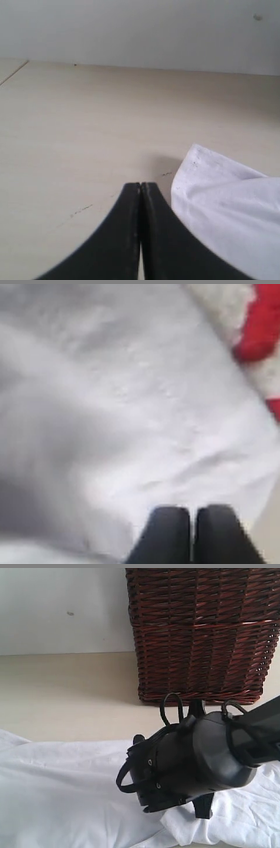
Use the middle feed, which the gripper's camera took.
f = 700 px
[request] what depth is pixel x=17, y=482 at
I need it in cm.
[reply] Around 13.2 centimeters.
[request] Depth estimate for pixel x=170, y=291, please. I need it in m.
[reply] 0.123 meters or so.
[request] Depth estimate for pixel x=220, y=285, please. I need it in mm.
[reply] I'd estimate 130 millimeters.
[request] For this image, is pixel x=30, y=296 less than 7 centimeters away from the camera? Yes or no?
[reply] no
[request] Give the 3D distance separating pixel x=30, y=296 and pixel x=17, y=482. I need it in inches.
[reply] That's roughly 1.5 inches.
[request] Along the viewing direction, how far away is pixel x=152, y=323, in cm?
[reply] That's 12.4 centimeters.
